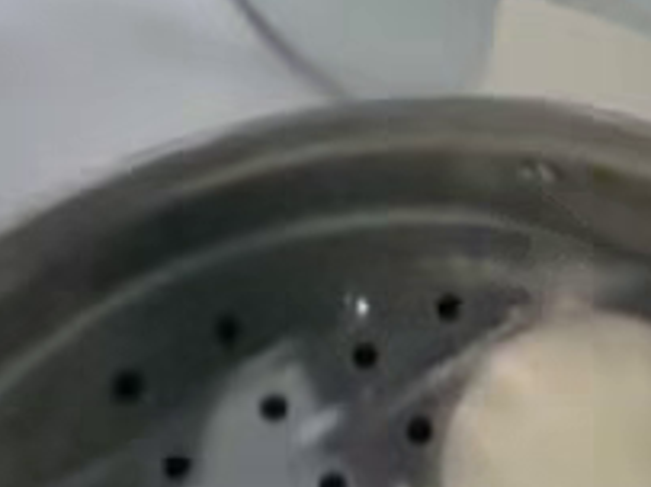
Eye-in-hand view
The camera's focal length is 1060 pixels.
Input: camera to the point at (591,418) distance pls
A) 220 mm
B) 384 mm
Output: A
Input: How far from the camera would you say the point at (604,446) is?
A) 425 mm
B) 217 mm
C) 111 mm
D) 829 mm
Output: B
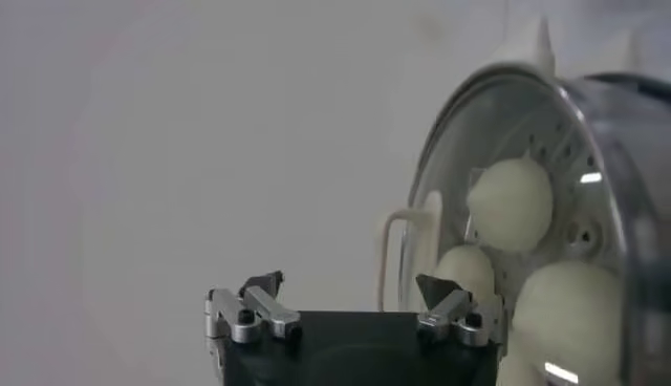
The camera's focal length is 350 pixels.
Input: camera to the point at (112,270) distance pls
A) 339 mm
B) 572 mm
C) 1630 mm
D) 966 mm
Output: B
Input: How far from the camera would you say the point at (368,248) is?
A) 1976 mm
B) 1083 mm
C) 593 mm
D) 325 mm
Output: C
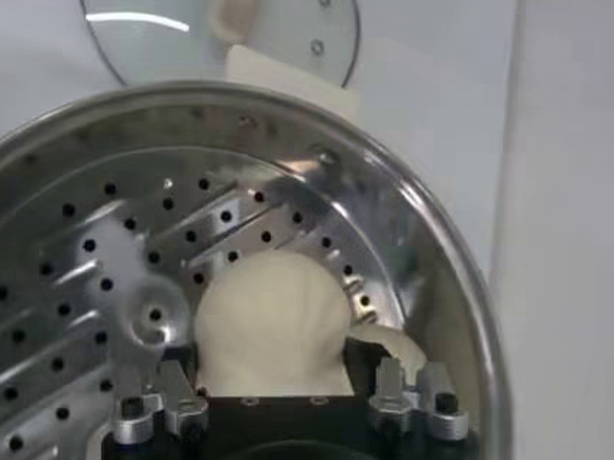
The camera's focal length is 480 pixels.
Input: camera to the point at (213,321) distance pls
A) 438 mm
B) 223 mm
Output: B
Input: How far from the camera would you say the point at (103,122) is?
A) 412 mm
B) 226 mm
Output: B
